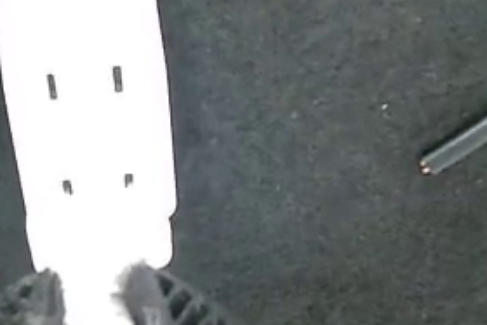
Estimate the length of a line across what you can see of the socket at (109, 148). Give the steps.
Actual size ≈ 2.8 cm
Endpoints: (19, 158), (171, 142)
Size in pixels = √((171 − 19)² + (158 − 142)²) = 153 px
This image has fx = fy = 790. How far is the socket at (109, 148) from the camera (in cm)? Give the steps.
Depth = focal length × actual size ÷ size in pixels = 790 × 2.8 ÷ 153 = 14.5 cm
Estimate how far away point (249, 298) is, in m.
0.182
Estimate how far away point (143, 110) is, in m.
0.145
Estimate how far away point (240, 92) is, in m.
0.161
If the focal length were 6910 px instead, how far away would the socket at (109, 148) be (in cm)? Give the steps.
Depth = focal length × actual size ÷ size in pixels = 6910 × 2.8 ÷ 153 = 126.5 cm
